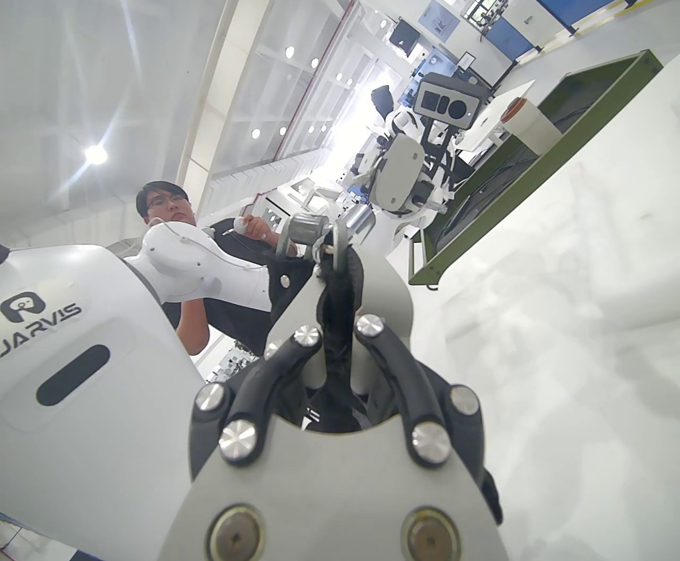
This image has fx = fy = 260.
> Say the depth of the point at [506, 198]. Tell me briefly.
Looking through the camera, the point at [506, 198] is about 61.1 centimetres away.
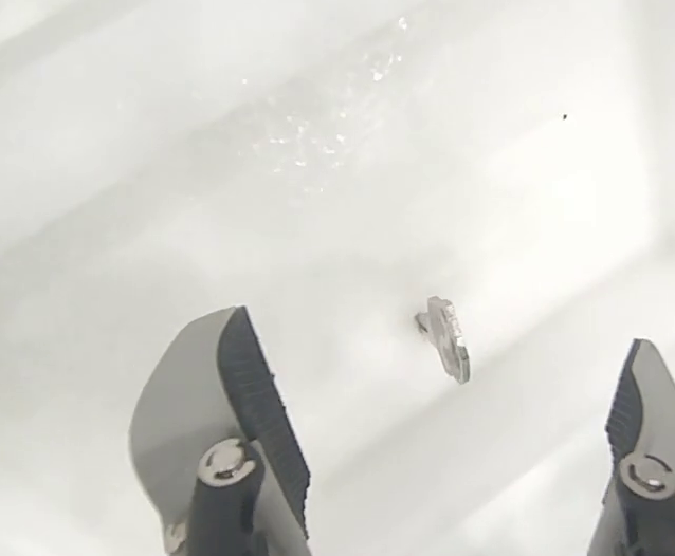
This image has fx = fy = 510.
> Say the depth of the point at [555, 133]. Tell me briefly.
Looking through the camera, the point at [555, 133] is about 16.8 centimetres away.
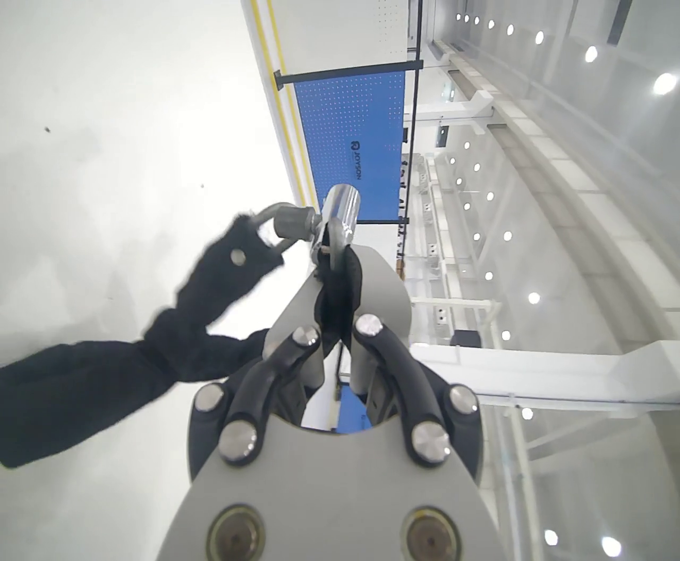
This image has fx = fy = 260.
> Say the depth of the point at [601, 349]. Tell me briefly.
Looking through the camera, the point at [601, 349] is about 350.0 centimetres away.
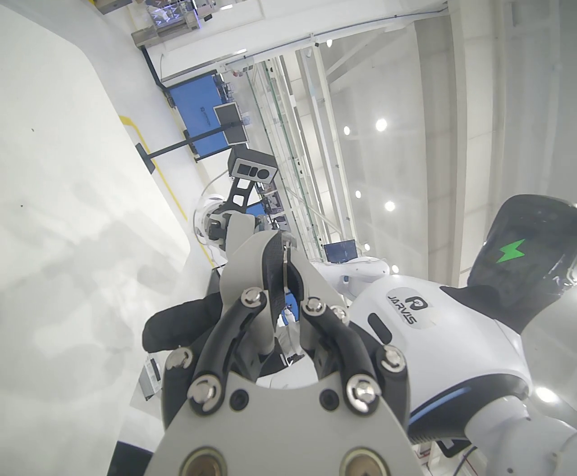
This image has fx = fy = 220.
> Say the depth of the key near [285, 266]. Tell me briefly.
Looking through the camera, the key near [285, 266] is about 11.7 centimetres away.
